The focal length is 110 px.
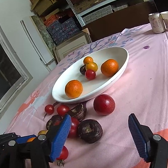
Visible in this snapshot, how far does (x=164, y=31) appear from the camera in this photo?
34.8cm

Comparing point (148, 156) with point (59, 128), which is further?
point (59, 128)

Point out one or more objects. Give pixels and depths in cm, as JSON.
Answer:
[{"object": "can", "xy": [155, 23], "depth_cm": 34.5}, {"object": "dark fruit", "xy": [90, 131], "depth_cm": 16.5}, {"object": "red plum", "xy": [104, 104], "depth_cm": 18.4}]

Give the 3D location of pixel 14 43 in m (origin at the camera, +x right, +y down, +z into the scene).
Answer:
(-0.967, -0.538, 1.216)

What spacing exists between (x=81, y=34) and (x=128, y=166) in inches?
55.94

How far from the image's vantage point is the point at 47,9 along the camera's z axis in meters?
1.381

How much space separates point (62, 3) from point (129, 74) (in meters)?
1.759

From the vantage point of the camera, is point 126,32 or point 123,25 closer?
point 126,32

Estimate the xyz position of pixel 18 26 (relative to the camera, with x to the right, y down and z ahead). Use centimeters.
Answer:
(-98.5, -83.3, 125.5)

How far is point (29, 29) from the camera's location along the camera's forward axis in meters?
1.368

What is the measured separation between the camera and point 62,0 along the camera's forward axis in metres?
1.292

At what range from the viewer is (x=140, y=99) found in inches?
7.00

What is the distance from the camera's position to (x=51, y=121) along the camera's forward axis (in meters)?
0.245

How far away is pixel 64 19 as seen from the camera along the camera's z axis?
1.517m

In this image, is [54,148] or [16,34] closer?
[54,148]

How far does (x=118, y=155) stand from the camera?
12.0cm

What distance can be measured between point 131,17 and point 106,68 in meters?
1.091

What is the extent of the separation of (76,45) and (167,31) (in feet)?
3.985
